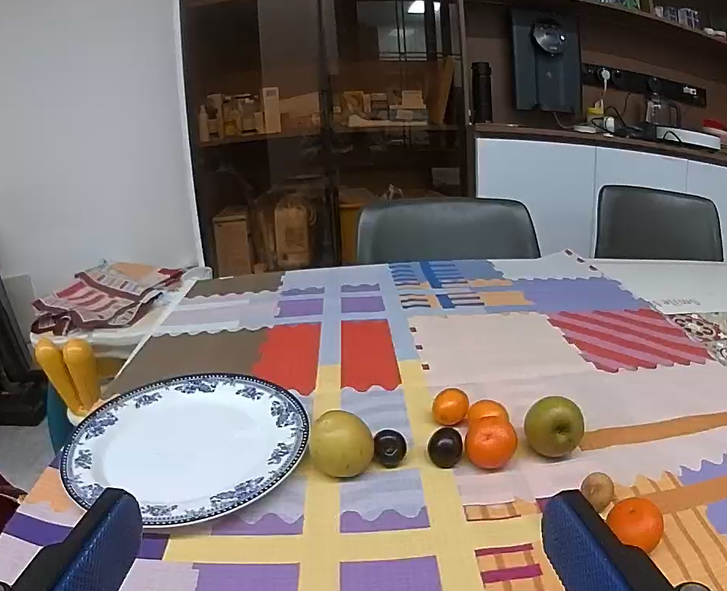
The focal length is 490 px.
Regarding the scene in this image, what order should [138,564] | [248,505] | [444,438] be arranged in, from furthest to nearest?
[444,438]
[248,505]
[138,564]

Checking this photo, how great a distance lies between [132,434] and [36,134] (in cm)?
177.1

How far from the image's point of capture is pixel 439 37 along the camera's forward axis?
55.30 inches

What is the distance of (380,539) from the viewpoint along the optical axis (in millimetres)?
285

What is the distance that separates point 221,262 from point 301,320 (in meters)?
0.993

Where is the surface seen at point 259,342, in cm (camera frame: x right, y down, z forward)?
(-12.6, 5.6, 58.3)

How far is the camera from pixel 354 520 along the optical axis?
0.994 feet

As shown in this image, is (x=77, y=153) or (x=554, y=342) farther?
(x=77, y=153)

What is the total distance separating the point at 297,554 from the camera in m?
0.275

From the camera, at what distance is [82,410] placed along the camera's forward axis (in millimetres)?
1261

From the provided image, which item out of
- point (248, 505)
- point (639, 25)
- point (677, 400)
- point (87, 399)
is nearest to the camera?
point (248, 505)

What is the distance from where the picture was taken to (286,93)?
4.640 ft

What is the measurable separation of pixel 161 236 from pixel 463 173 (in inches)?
44.16

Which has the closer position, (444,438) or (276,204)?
(444,438)

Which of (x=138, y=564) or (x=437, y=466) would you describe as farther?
(x=437, y=466)

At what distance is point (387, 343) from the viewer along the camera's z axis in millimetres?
563

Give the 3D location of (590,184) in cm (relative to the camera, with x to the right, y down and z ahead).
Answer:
(69.4, -35.5, 135.8)

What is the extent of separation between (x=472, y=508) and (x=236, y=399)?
245mm

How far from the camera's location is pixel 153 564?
259mm

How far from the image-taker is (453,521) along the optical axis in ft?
0.972

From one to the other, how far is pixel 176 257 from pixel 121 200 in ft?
1.051

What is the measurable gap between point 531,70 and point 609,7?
0.405 meters

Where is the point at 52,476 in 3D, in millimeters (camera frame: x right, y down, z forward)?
(-262, 145, 327)
